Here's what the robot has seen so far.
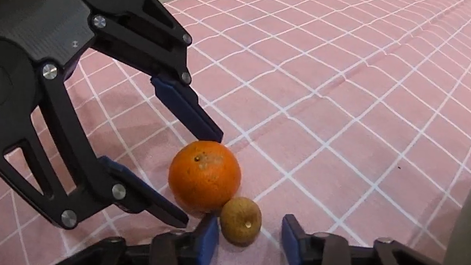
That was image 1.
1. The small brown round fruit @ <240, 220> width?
About 2.5 cm.
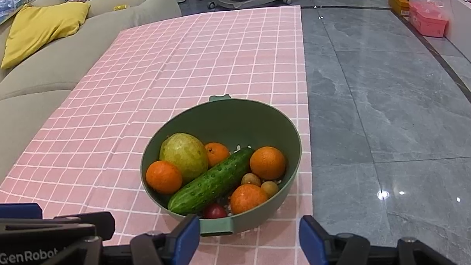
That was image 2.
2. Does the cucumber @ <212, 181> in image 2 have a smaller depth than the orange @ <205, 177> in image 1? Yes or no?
No.
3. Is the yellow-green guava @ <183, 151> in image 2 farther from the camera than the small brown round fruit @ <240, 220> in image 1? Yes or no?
Yes.
